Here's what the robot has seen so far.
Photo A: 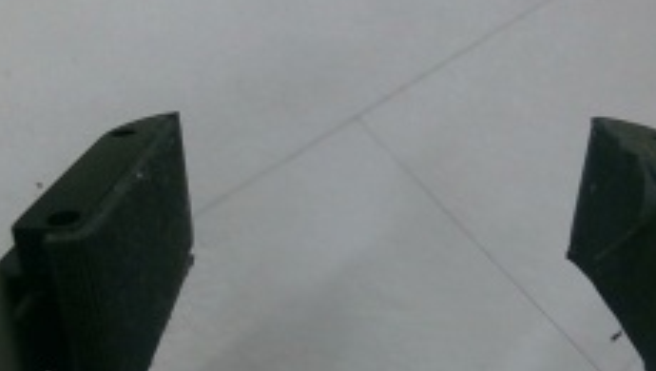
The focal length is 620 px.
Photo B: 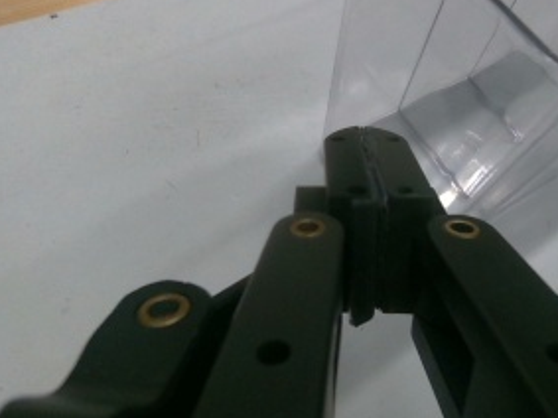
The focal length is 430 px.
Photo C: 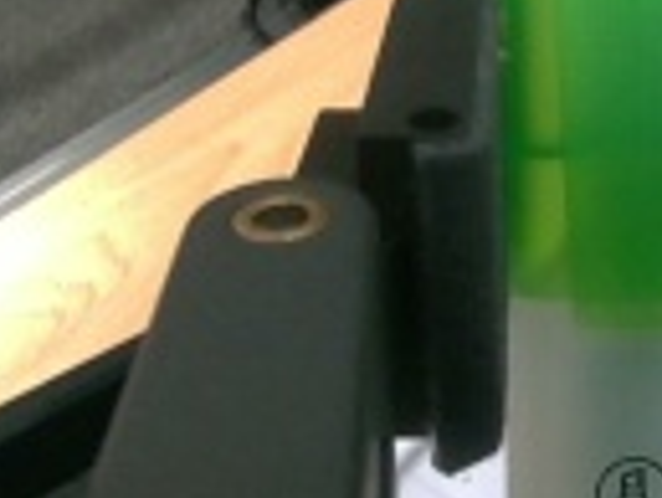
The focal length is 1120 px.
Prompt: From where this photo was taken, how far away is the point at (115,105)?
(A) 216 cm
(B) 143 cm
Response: B

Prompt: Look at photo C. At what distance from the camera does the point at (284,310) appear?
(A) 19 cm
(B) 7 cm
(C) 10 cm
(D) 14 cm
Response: B

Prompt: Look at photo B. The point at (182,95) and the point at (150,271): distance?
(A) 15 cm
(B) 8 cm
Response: B

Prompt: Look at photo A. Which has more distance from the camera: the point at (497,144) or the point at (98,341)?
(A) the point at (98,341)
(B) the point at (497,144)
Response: B

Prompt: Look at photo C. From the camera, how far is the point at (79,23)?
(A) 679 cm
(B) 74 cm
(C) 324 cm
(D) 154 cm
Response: D

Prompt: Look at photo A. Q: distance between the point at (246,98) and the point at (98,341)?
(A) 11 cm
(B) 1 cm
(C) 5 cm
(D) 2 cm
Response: A

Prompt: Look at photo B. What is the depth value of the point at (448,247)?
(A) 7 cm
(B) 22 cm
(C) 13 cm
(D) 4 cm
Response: A

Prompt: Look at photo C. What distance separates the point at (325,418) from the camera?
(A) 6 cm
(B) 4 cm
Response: A

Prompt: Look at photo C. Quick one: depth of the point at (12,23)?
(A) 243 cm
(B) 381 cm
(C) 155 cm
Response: C

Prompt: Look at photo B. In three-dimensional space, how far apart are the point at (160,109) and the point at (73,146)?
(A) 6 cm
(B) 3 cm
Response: B

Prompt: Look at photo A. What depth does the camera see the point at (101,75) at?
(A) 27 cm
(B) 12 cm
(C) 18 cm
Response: C

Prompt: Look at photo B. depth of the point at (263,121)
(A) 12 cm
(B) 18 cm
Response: B

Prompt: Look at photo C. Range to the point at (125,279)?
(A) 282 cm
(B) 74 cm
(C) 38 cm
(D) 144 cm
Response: C

